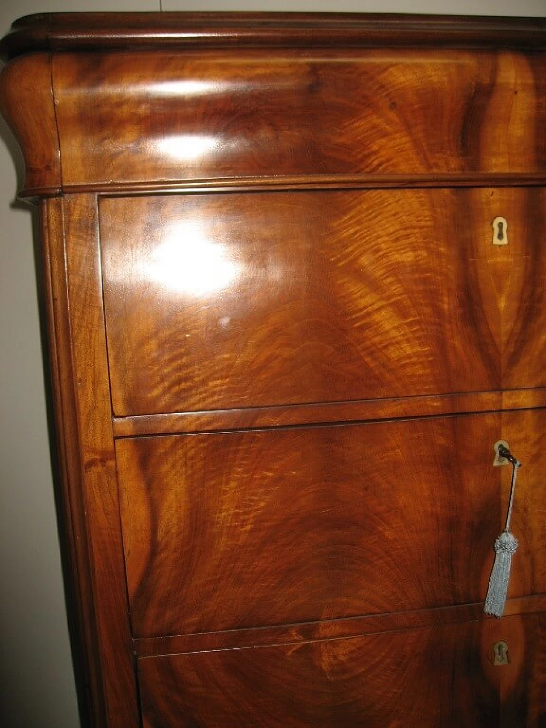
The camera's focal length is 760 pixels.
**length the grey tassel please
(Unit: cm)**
close to 15.6 centimeters

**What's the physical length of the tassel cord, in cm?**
6.7 centimeters end to end.

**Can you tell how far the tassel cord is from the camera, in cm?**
It's about 71.3 centimeters away.

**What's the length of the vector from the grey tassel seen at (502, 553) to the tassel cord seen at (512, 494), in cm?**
Best guess: 5.6 centimeters.

